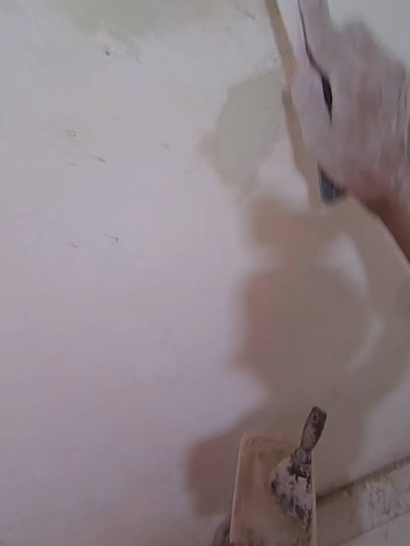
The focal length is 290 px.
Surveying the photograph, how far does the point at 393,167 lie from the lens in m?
0.221

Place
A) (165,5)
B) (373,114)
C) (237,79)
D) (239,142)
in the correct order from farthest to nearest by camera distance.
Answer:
1. (239,142)
2. (237,79)
3. (165,5)
4. (373,114)

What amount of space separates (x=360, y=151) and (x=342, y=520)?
1.608m

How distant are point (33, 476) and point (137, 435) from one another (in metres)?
0.345

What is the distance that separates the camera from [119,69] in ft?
0.796

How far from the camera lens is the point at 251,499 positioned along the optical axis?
584mm

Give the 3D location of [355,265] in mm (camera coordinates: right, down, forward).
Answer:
(247, -12, 481)

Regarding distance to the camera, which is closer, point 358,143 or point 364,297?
point 358,143

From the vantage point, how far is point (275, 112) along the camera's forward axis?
0.968ft

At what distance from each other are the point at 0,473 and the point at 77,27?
1.180 m

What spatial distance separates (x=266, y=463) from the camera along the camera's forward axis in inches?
24.86

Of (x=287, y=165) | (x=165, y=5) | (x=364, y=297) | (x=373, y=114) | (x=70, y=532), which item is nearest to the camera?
(x=373, y=114)

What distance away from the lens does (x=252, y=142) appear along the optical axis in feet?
1.013

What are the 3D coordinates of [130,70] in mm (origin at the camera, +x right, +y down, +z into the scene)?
(-62, -170, 245)

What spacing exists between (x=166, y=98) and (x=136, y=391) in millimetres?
1002

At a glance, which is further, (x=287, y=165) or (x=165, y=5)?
(x=287, y=165)

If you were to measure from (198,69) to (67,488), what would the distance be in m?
1.309

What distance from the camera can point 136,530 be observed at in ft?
3.561

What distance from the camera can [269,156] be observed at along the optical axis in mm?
324

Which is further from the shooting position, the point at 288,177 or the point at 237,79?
the point at 288,177

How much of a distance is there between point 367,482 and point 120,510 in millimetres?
1074

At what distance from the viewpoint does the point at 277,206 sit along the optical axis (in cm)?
36.8

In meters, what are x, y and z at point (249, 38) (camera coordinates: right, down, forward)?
(0.039, -0.204, 0.253)
